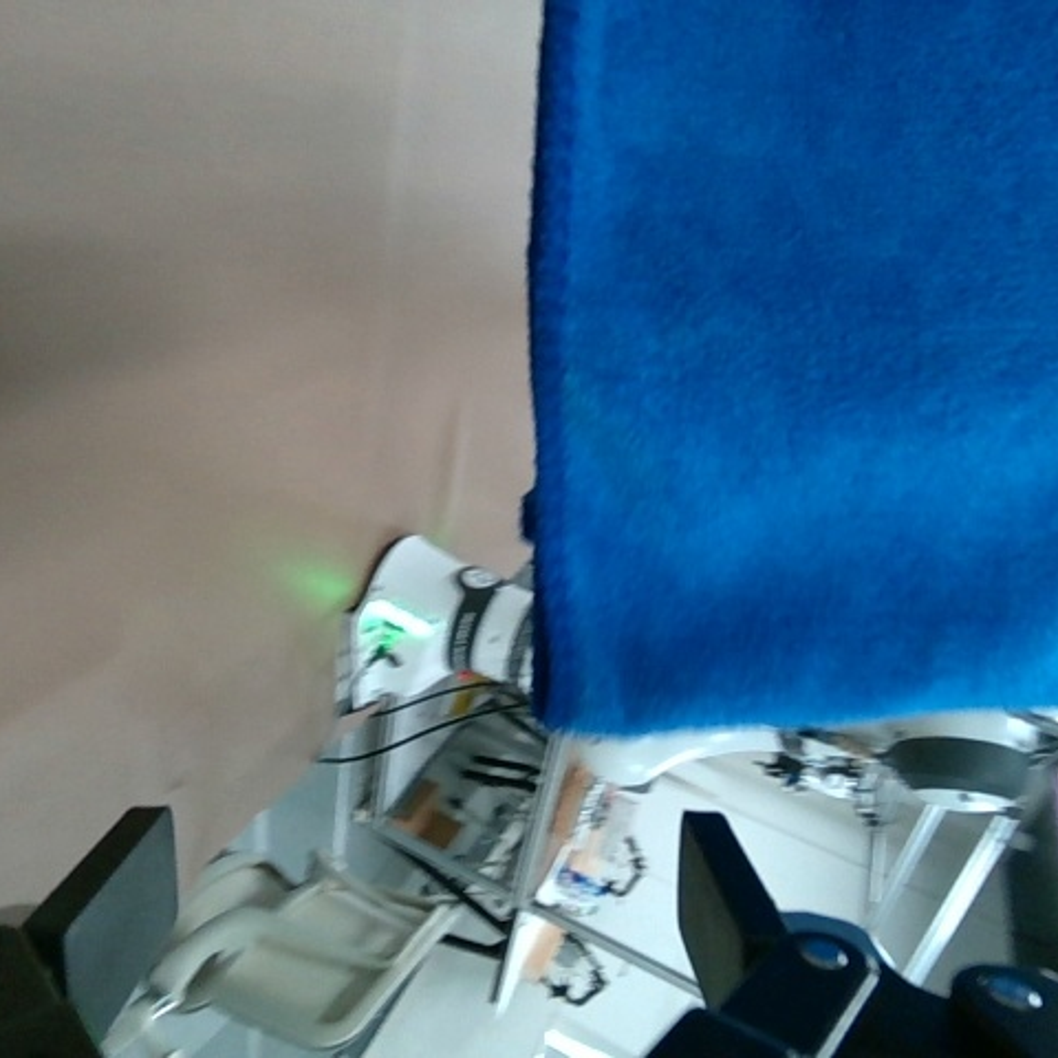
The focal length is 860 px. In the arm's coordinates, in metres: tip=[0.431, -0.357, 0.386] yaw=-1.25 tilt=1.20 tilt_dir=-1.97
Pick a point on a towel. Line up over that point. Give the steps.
Towel: pixel (847, 355)
Going straight down, the gripper lands: left of the picture
Gap right in the picture ≈ 0.077 m
Gap up in the picture ≈ 0.080 m
Picture right, in the arm's axes = (cos(yaw), sin(yaw)) = (cos(-1.25), sin(-1.25)) = (0.315, -0.949)
Picture up, in the arm's axes = (-sin(yaw), cos(yaw)) = (0.949, 0.315)
Move = gap right * picture right + gap up * picture up = 0.077 * (0.315, -0.949) + 0.080 * (0.949, 0.315) = (0.100, -0.048) m
Goal = tip + move = (0.431, -0.357) + (0.100, -0.048) = (0.531, -0.405) m
Length of the move = sqrt(0.100^2 + (-0.048)^2) = 0.111 m
Lined up before the move (within 0.02 m)? 0.111 >= 0.02, so no
